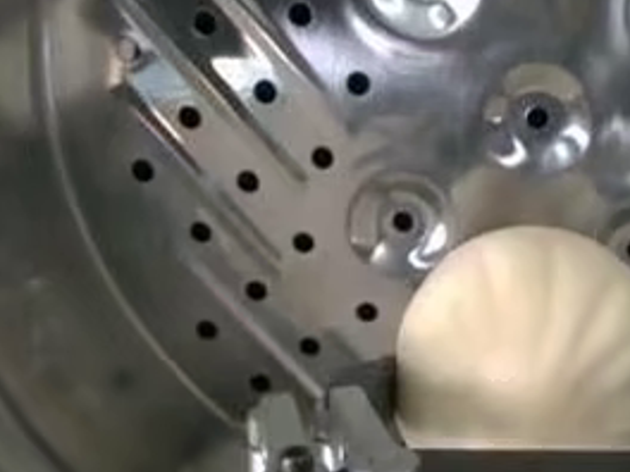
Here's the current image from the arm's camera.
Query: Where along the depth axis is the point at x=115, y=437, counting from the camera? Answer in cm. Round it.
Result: 23
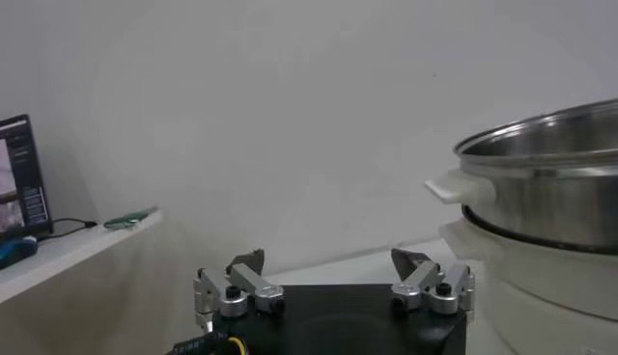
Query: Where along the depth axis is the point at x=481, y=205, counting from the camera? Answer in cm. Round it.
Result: 31
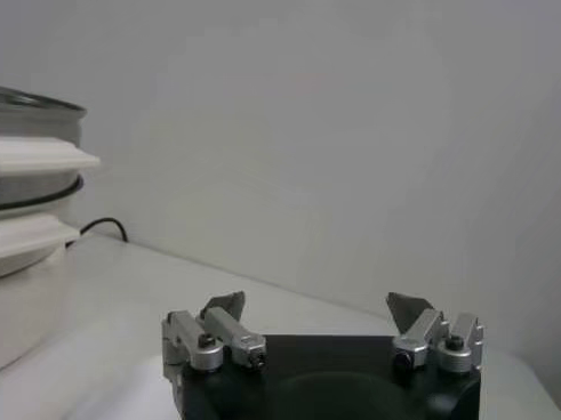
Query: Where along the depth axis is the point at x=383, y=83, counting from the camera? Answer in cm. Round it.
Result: 49
